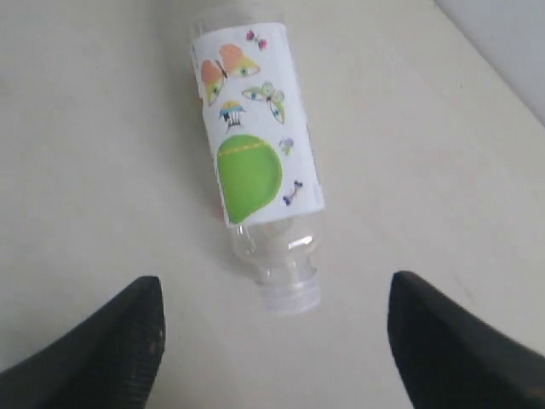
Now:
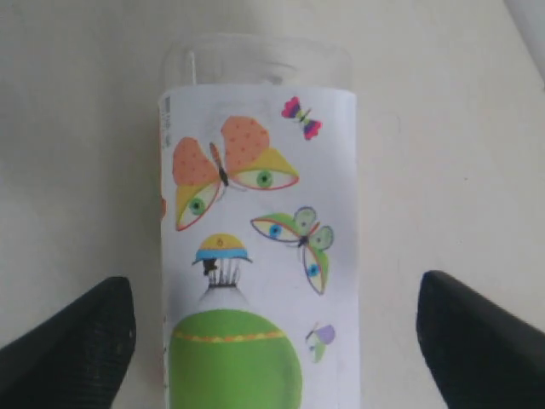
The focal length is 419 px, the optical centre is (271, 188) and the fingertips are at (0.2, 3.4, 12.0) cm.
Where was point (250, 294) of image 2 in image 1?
[247, 127]
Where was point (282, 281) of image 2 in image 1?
[261, 119]
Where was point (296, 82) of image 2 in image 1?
[252, 24]
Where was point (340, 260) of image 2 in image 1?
[289, 106]
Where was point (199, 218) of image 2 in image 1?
[217, 96]
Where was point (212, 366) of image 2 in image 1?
[236, 162]
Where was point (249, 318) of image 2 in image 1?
[249, 137]
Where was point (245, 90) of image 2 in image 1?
[226, 31]
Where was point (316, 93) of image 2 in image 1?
[261, 26]
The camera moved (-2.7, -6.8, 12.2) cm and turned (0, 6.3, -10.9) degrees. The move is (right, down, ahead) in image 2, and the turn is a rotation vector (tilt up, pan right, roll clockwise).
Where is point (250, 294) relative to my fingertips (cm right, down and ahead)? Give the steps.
In image 1: (247, 127)
Lens distortion: small
Without the rotation = (247, 127) rotated by (0, -6.3, 10.9) degrees = (213, 118)
Shift in y = 118 - 294 = -176 px
Pixels from centre = 118 - 188 = -70 px
Depth = (focal length · move down - pixels from centre · move ahead) / shift = (419 · (-6.8) - (-70) · 12.2) / (-176) = (-2849.2 - (-854)) / (-176) = -1995.2 / (-176) = 11.3 cm
Right of the camera = (x - centre x) · depth / focal length = (250 - 271) · 11.3 / 419 = -0.6 cm
Down from the camera = (y - centre y) · depth / focal length = (294 - 188) · 11.3 / 419 = 2.9 cm
Offset = (right, down, depth) - fingertips = (-0.6, 2.9, 11.3) - (0.2, 3.4, 12.0) = (-0.8, -0.5, -0.7) cm
Would the fingertips close on that exact spot? yes
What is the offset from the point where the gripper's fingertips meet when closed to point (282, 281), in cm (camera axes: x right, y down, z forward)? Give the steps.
In image 1: (261, 119)
Lens distortion: small
Without the rotation = (261, 119) rotated by (0, -6.3, 10.9) degrees = (228, 113)
Shift in y = 113 - 281 = -168 px
Pixels from centre = 113 - 188 = -75 px
Depth = (focal length · move down - pixels from centre · move ahead) / shift = (419 · (-6.8) - (-75) · 12.2) / (-168) = (-2849.2 - (-915)) / (-168) = -1934.2 / (-168) = 11.5 cm
Right of the camera = (x - centre x) · depth / focal length = (282 - 271) · 11.5 / 419 = 0.3 cm
Down from the camera = (y - centre y) · depth / focal length = (281 - 188) · 11.5 / 419 = 2.6 cm
Offset = (right, down, depth) - fingertips = (0.3, 2.6, 11.5) - (0.2, 3.4, 12.0) = (0.1, -0.8, -0.5) cm
Would the fingertips close on that exact spot? yes
